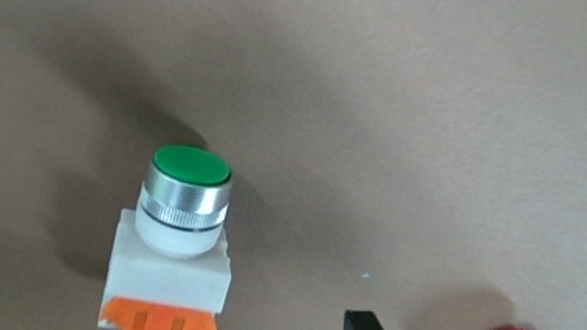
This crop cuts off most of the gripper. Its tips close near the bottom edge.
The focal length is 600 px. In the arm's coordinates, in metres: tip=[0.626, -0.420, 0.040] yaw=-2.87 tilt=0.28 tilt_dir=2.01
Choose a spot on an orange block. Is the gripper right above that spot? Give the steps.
Orange block: at (157, 327)
Where the gripper would land: (168, 275)
Error right in the image: about -0.005 m
Error up in the image: about -0.017 m
Image right, in the arm's axes = (cos(yaw), sin(yaw)) = (cos(-2.87), sin(-2.87)) = (-0.963, -0.268)
Image up, in the arm's axes = (-sin(yaw), cos(yaw)) = (0.268, -0.963)
Move = error right * image right + error up * image up = -0.005 * (-0.963, -0.268) + (-0.017) * (0.268, -0.963) = (0.000, 0.018) m
New position = tip + move = (0.626, -0.420) + (0.000, 0.018) = (0.626, -0.402) m
Distance to move = sqrt(0.000^2 + 0.018^2) = 0.018 m
Lined up (within 0.02 m)? 0.018 < 0.02, so yes
